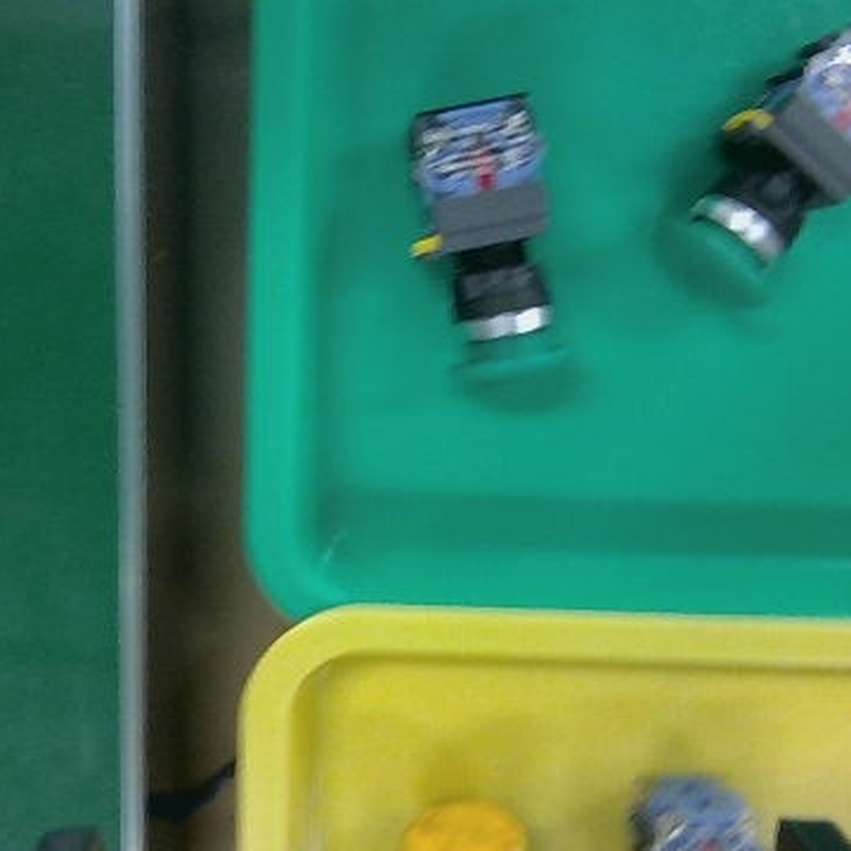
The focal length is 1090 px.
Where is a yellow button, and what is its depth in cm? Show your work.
Position in the image: (466, 842)
Edge pixels: (405, 842), (525, 842)
Size in the image = 525 - 405 = 120 px
True size ≈ 3.8 cm
Depth = focal length * true size / size in the image = 1090 * 3.8 / 120 = 34.5 cm
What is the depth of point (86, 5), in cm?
25.2
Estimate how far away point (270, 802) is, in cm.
33.7
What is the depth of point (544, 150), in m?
0.332
